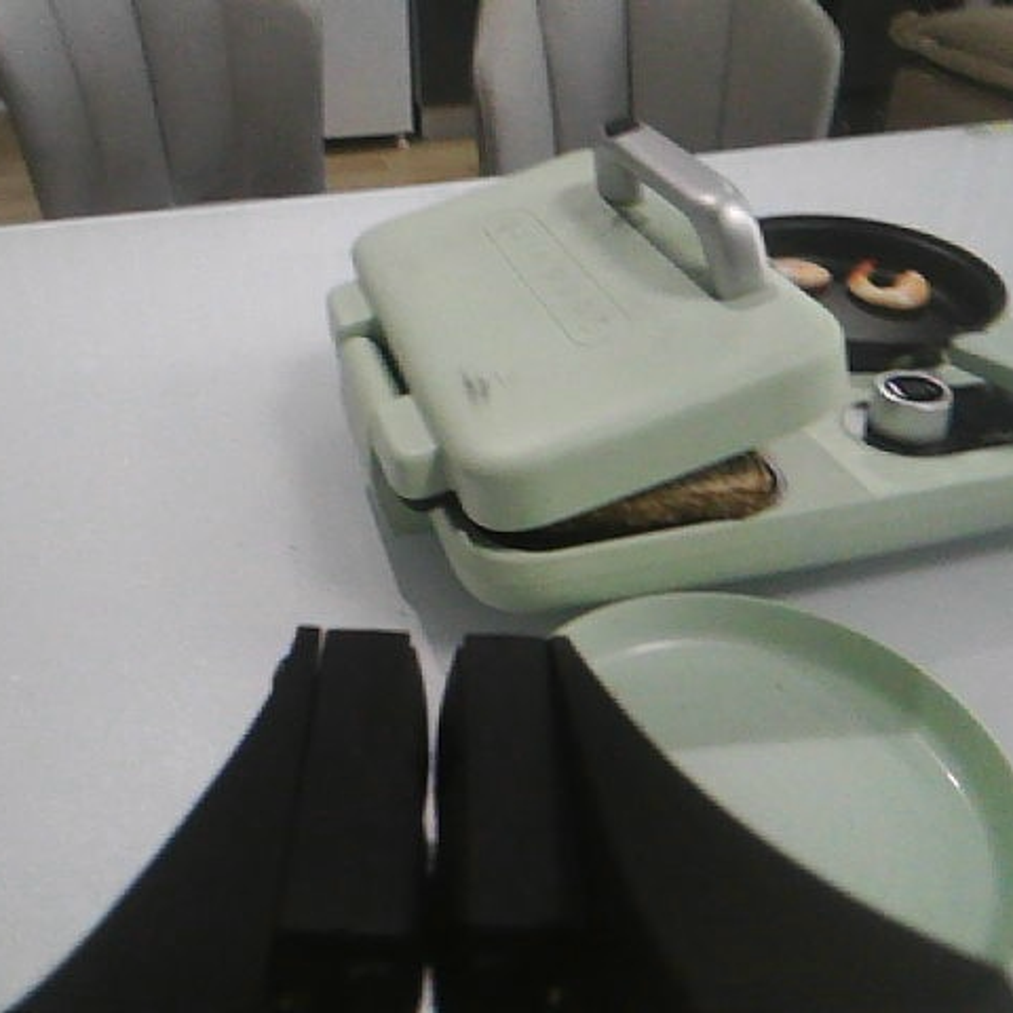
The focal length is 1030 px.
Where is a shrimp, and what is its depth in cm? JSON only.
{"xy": [906, 294], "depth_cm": 58.9}
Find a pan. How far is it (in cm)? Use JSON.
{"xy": [883, 338], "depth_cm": 55.6}
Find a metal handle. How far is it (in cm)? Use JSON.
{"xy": [636, 157], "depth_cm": 47.6}
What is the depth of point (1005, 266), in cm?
76.7
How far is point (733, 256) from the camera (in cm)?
42.2
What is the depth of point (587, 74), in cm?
138.0
